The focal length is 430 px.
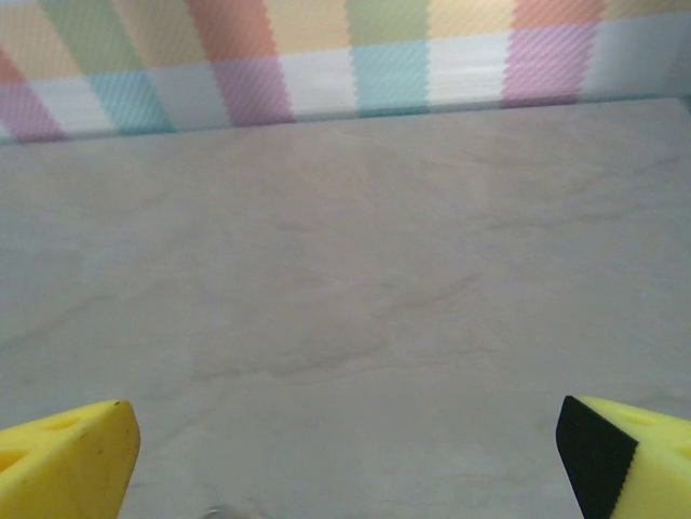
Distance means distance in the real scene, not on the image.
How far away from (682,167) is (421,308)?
0.297 metres

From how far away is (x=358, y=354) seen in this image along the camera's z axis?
32.8 cm

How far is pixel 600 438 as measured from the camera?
7.9 cm

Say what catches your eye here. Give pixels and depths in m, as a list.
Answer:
- checked wall (324, 64): 0.503 m

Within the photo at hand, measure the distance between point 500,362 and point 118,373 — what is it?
303mm

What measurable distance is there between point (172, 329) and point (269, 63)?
33.4 cm

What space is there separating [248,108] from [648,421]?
1.842 ft

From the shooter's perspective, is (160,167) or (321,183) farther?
(160,167)

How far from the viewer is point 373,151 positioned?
1.587ft

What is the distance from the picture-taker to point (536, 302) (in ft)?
1.095

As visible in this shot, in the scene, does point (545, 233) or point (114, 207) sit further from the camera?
point (114, 207)

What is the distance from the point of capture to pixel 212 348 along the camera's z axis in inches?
13.76

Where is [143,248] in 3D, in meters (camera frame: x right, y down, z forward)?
(-0.205, -0.013, 0.438)

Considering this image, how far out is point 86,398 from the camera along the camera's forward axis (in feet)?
1.105

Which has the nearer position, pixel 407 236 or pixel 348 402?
pixel 348 402

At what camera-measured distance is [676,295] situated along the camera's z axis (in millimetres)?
320

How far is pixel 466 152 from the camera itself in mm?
459

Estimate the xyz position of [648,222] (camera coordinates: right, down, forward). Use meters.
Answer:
(0.269, -0.034, 0.367)
